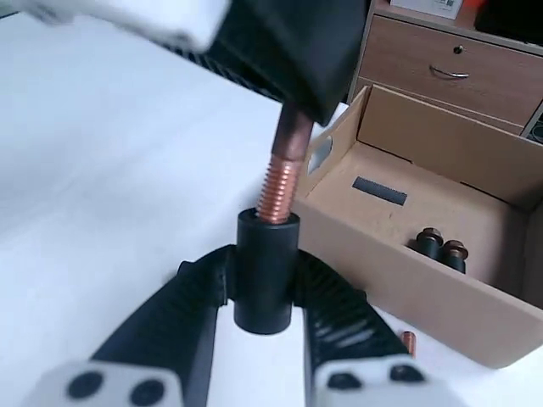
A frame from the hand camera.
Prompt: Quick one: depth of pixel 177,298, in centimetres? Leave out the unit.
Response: 11

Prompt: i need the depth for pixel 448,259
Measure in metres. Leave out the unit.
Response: 0.29

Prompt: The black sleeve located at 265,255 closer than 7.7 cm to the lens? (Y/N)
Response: N

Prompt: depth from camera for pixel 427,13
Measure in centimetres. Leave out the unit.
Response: 101

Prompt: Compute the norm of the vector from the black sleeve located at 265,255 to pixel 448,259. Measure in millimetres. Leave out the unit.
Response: 219

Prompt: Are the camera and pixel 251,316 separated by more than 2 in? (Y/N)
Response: Y

